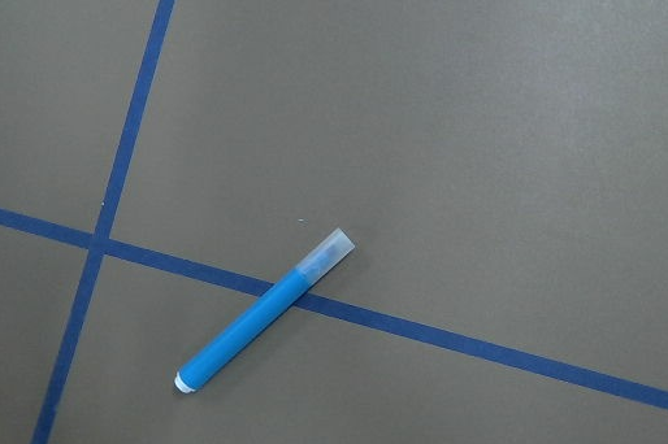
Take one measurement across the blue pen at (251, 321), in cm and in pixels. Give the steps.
Real size ≈ 13.1 cm
Endpoints: (178, 388), (346, 237)
Size in the image = √((346 - 178)² + (388 - 237)²) = 226 px
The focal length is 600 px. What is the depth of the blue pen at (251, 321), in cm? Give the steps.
Depth = focal length · real size / size in the image = 600 · 13.1 / 226 = 34.8 cm
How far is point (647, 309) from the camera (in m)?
0.34
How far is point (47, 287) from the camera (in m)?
0.37
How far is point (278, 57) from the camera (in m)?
0.38
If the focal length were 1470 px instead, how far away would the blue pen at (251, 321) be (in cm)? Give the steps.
Depth = focal length · real size / size in the image = 1470 · 13.1 / 226 = 85.2 cm
